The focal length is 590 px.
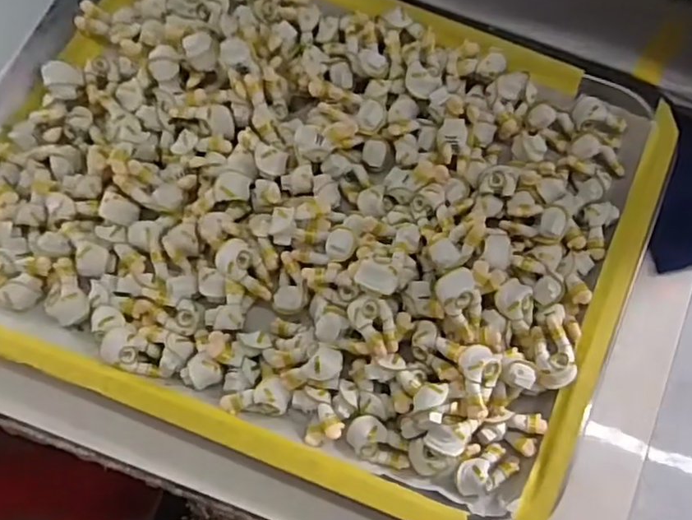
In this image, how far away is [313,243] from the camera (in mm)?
305

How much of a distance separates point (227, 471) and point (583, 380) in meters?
0.18

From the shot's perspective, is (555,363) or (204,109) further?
(204,109)

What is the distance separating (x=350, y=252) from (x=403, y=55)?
0.391ft

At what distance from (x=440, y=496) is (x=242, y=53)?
0.821 ft

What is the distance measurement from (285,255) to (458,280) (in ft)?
0.30

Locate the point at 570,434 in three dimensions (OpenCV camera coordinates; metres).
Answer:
(0.104, 0.080, 0.254)

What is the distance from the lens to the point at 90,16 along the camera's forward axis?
38.8 centimetres

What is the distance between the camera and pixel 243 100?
34.7cm

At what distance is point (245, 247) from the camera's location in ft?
1.01

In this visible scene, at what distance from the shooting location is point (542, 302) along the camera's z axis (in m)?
0.28

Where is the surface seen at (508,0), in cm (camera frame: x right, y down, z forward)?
(9.4, -14.5, 34.9)

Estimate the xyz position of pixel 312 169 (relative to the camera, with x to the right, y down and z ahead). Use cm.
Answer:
(-1.5, -4.6, 33.5)

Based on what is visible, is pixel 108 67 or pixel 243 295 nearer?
pixel 243 295

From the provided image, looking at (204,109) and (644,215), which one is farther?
(204,109)

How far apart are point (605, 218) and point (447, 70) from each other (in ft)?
0.39

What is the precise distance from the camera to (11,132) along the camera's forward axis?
36.5cm

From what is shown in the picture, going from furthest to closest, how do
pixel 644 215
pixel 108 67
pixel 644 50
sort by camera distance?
pixel 108 67 > pixel 644 50 > pixel 644 215

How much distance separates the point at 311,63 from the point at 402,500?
0.781 feet

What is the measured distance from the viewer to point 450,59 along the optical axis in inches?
13.31

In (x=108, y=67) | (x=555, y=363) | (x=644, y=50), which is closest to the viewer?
(x=555, y=363)

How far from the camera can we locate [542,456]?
10.12 inches

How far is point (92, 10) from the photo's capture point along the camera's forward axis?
389 mm
